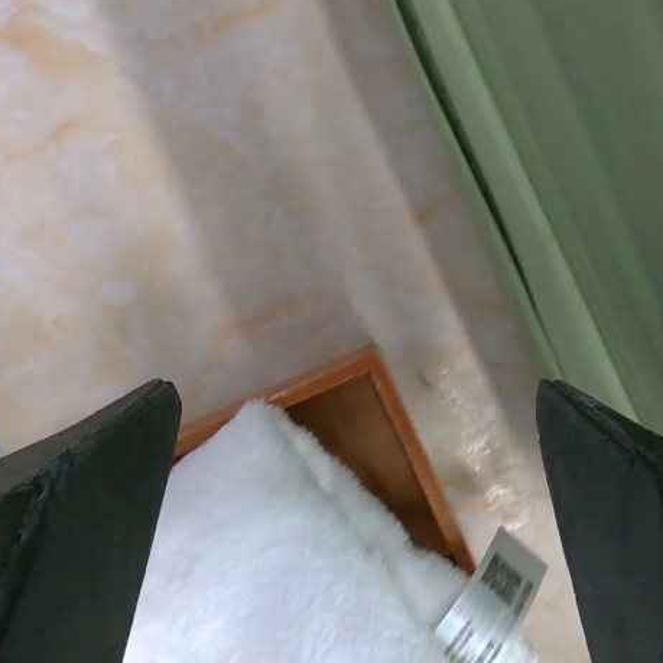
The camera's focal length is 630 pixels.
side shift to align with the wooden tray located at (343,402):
Left: 0.6 cm.
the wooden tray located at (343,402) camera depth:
30.3 cm.
